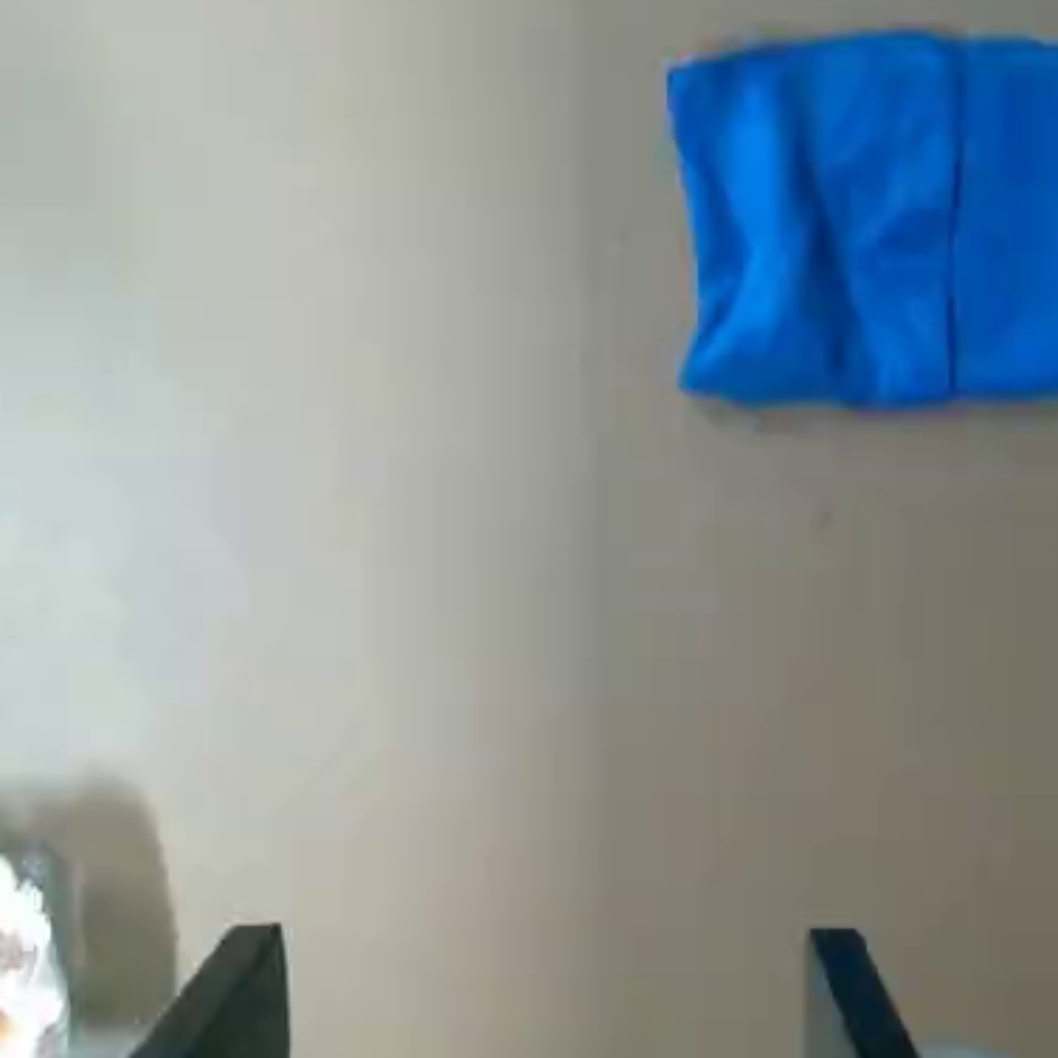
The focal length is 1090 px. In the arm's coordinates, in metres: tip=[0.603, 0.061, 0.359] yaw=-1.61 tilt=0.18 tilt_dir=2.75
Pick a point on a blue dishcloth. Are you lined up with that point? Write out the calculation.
Blue dishcloth: at (884, 187)
Going straight down, the gripper lands at: (642, 476)
Error right in the picture ≈ 0.099 m
Error up in the picture ≈ 0.124 m
Picture right, in the arm's axes = (cos(yaw), sin(yaw)) = (cos(-1.61), sin(-1.61)) = (-0.039, -0.999)
Picture up, in the arm's axes = (-sin(yaw), cos(yaw)) = (0.999, -0.039)
Move = error right · picture right + error up · picture up = 0.099 · (-0.039, -0.999) + 0.124 · (0.999, -0.039) = (0.120, -0.104) m
Target = tip + move = (0.603, 0.061) + (0.120, -0.104) = (0.723, -0.043) m
Length of the move = √(0.120² + (-0.104)²) = 0.159 m
Lined up (within 0.02 m)? 0.159 ≥ 0.02, so no
